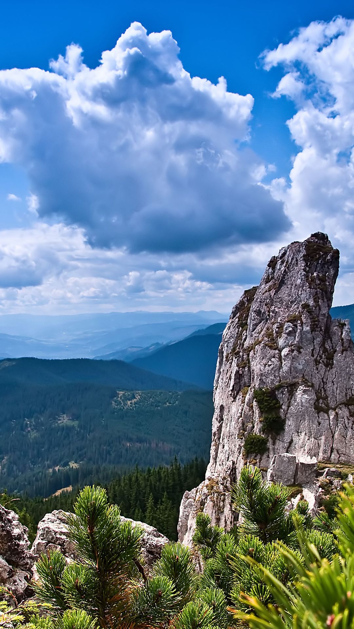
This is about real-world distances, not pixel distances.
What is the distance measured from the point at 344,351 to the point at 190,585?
138ft

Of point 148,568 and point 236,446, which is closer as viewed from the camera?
point 148,568

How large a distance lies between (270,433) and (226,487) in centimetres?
779

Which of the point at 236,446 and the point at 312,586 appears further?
the point at 236,446

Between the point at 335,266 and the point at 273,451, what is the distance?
2646 cm

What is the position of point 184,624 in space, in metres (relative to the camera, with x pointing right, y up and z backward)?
(0.09, -3.72, -4.23)

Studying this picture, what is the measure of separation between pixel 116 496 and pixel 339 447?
51.2 metres

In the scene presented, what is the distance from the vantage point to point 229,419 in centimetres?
4975

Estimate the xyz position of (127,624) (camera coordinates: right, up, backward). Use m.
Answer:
(-0.69, -4.26, -4.83)

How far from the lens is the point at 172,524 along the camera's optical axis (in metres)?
60.9

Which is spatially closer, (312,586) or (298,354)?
(312,586)

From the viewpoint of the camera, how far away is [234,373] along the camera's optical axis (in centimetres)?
5066

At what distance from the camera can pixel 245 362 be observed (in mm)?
49906

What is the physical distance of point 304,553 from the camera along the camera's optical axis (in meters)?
2.36

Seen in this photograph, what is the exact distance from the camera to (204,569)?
7.26m

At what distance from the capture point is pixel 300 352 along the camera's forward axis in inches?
1686

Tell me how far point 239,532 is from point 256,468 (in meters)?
1.55

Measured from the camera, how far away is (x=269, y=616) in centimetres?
201

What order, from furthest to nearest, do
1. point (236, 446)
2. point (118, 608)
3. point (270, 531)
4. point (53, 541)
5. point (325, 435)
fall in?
point (236, 446) > point (325, 435) > point (53, 541) > point (270, 531) > point (118, 608)

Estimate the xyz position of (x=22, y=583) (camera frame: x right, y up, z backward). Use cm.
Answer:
(-432, -751, -983)

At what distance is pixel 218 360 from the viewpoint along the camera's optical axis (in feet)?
205

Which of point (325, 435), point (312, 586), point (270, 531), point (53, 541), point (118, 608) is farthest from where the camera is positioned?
point (325, 435)

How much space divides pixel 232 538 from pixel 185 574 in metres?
2.49
